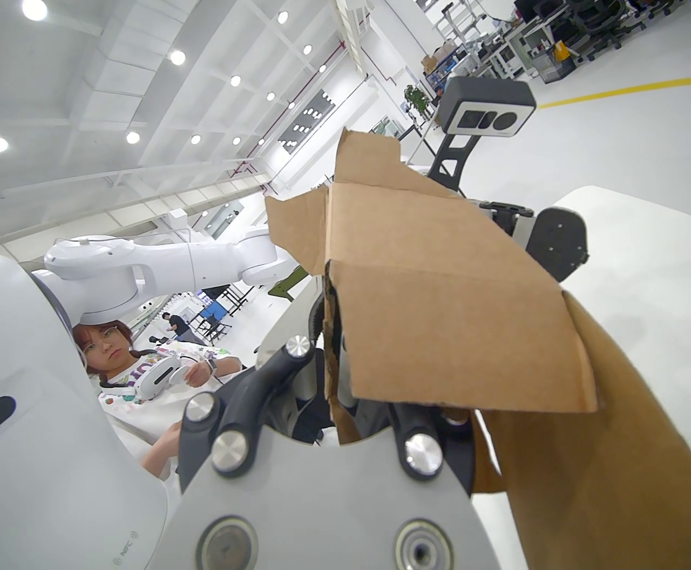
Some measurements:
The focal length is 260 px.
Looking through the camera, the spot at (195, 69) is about 13.1 feet away.
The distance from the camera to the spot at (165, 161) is 17.0 feet.
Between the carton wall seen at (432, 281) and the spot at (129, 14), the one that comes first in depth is the carton wall seen at (432, 281).
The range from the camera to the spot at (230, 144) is 20.3 feet.
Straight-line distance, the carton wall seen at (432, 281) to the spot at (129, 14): 16.9 feet.
